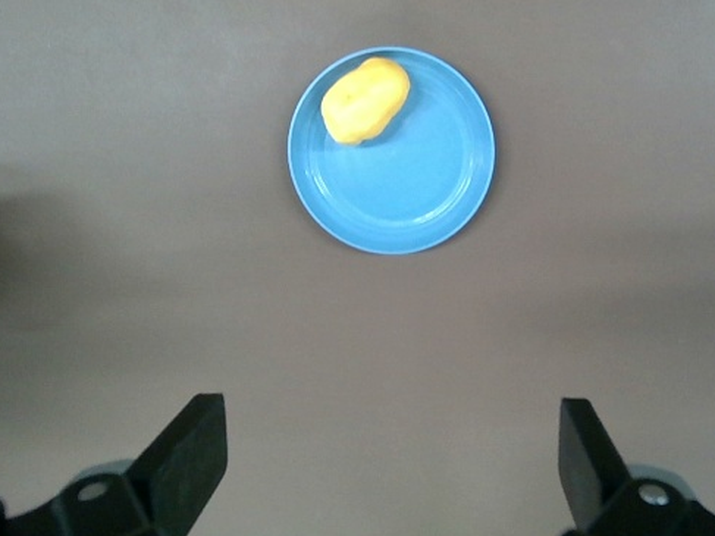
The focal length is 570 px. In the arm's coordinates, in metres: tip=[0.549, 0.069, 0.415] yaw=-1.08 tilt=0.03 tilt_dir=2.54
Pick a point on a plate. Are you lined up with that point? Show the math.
Plate: pixel (397, 193)
Where the gripper would land: (433, 208)
Offset right in the image ≈ -0.036 m
Offset up in the image ≈ 0.015 m
Image right, in the arm's axes = (cos(yaw), sin(yaw)) = (cos(-1.08), sin(-1.08)) = (0.471, -0.882)
Image up, in the arm's axes = (-sin(yaw), cos(yaw)) = (0.882, 0.471)
Move = offset right × image right + offset up × image up = -0.036 × (0.471, -0.882) + 0.015 × (0.882, 0.471) = (-0.004, 0.039) m
New position = tip + move = (0.549, 0.069) + (-0.004, 0.039) = (0.545, 0.108) m
Length of the move = √((-0.004)² + 0.039²) = 0.039 m
Lined up (within 0.02 m)? 0.039 ≥ 0.02, so no
